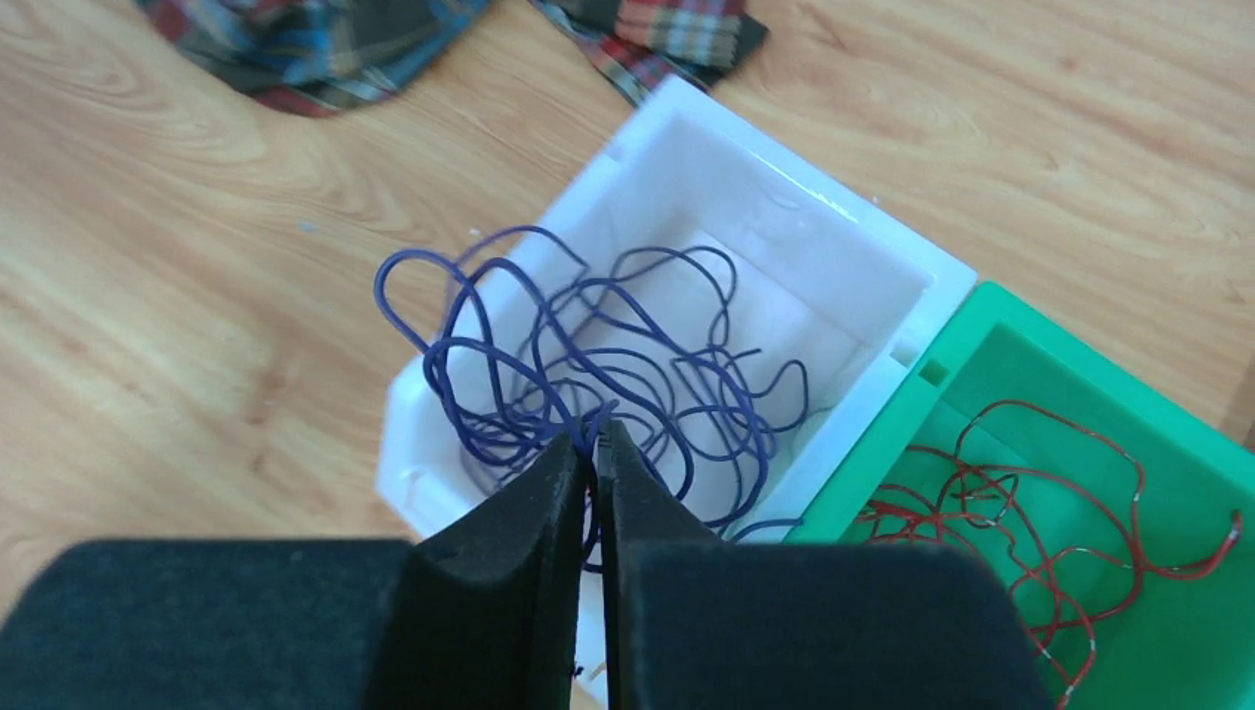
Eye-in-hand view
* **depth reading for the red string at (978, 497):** 24.3 centimetres
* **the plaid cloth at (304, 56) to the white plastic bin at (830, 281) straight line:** 26.5 centimetres
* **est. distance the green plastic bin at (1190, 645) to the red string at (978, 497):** 7.3 centimetres
